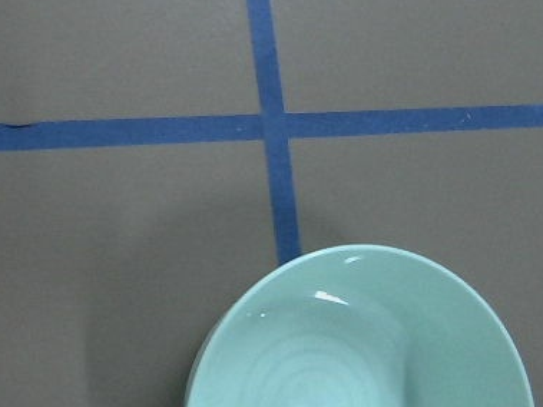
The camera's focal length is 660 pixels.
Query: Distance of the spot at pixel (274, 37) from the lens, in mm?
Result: 267 millimeters
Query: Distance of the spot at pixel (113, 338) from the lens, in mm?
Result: 239 millimeters
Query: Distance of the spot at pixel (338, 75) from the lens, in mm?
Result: 276 millimeters
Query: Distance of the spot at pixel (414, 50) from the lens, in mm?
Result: 289 millimeters
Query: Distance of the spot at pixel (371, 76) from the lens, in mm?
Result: 281 millimeters
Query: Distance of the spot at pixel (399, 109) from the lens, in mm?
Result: 284 millimeters
